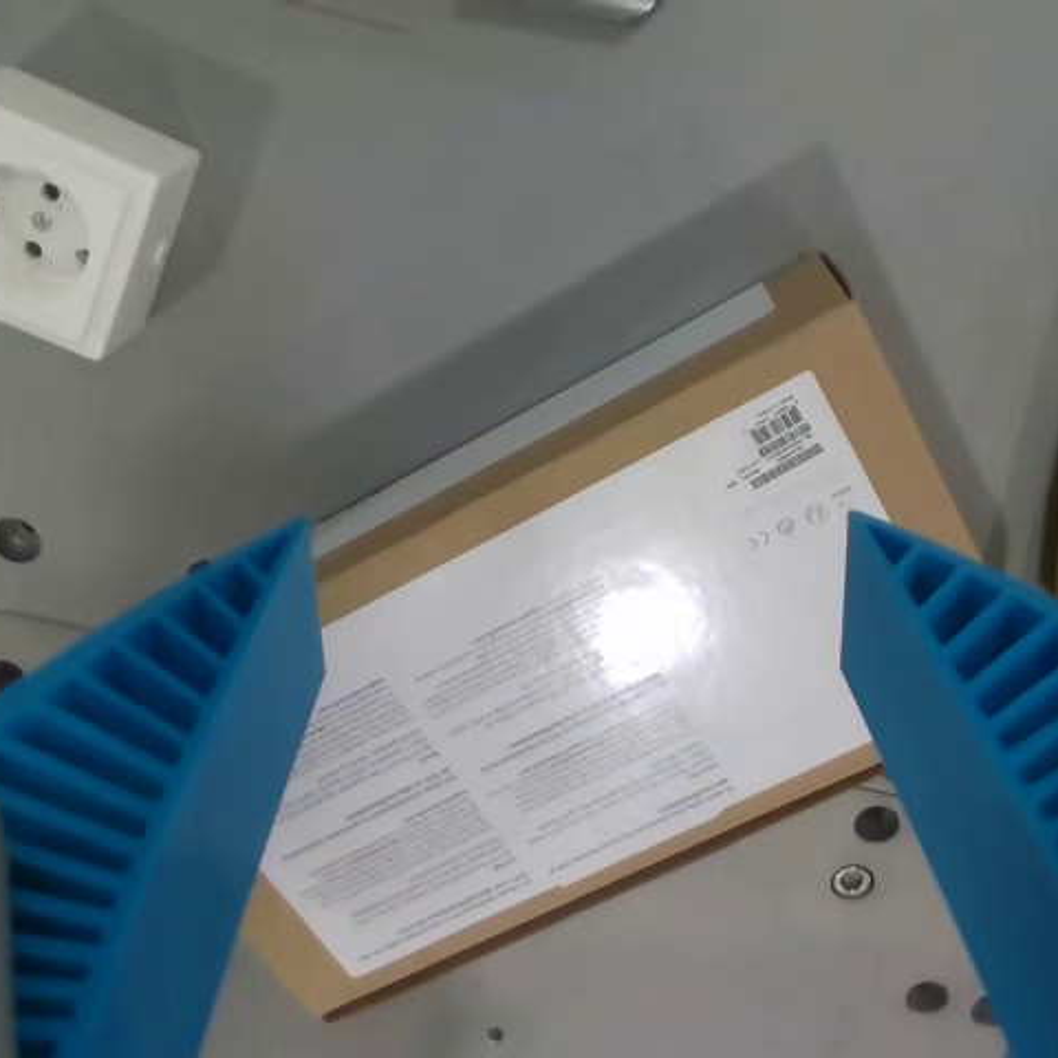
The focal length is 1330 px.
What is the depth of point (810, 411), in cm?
40.1
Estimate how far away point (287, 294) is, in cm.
44.8
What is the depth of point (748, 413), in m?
0.40
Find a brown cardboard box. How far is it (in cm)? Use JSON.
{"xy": [816, 329], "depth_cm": 39.1}
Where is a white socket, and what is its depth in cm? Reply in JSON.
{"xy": [51, 197], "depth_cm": 40.4}
